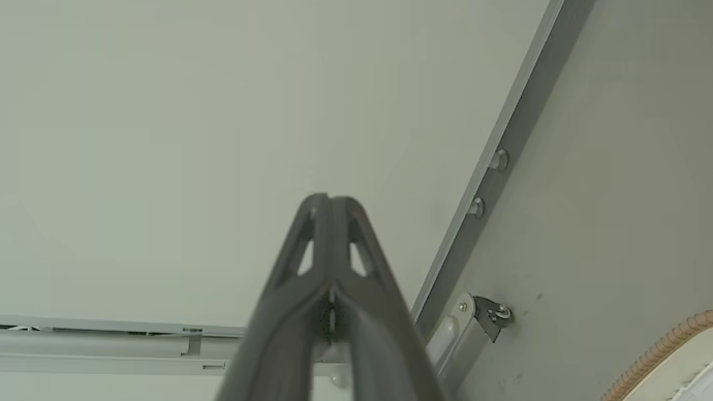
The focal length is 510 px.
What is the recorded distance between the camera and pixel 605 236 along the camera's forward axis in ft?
2.16

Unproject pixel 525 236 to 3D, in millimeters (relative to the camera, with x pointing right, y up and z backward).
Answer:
(259, -54, -809)

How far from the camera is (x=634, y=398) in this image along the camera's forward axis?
44.0cm

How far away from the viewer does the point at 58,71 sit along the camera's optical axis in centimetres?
59.4

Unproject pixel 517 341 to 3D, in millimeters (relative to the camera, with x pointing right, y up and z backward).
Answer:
(243, -214, -806)

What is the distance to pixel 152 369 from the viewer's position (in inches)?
30.65

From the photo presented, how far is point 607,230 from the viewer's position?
655 millimetres

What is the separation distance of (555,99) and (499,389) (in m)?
0.46

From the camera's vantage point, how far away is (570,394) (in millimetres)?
695

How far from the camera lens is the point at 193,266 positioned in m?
0.83

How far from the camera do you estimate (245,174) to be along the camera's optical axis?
741mm

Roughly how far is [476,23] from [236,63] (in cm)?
32.0

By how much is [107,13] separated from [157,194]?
27.0 centimetres

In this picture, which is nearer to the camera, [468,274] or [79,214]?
[79,214]

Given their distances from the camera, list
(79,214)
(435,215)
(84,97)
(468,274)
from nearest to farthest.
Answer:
(84,97)
(79,214)
(435,215)
(468,274)

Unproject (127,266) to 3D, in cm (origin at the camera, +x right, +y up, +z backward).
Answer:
(-37.0, -10.7, -79.8)

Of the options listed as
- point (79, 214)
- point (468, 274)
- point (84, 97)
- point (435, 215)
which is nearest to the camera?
point (84, 97)

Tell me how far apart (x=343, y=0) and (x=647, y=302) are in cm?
49.4

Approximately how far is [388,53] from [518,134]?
293mm

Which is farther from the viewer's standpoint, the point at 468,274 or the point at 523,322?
the point at 468,274

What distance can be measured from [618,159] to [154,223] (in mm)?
648

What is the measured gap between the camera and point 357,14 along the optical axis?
24.83 inches

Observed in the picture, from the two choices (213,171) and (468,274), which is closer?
(213,171)
